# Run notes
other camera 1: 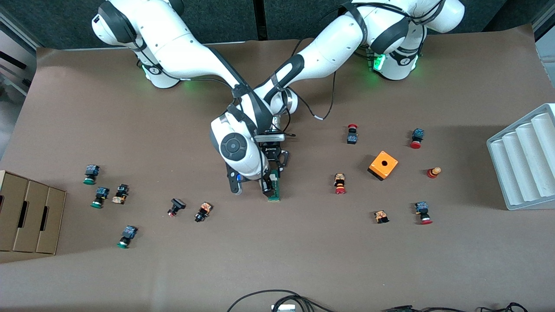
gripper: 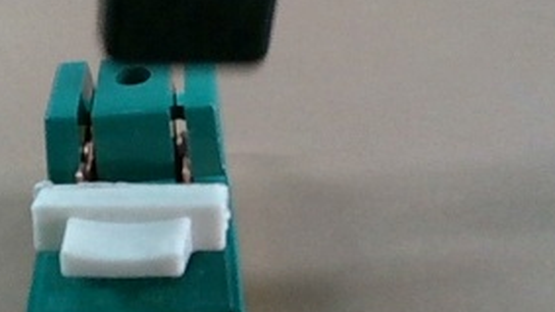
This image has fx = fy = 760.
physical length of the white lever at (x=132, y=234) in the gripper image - 4 cm
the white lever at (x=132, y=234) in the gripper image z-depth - 15 cm
